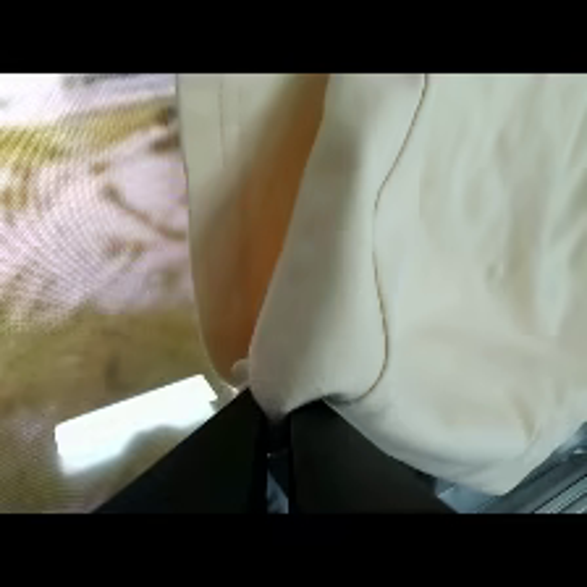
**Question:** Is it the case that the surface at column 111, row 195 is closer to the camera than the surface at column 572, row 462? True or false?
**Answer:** True.

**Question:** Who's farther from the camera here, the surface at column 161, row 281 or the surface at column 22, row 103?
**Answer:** The surface at column 161, row 281.

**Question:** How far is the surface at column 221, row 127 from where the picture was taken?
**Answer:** 8.1 inches.

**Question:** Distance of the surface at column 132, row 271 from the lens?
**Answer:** 8.5 inches.

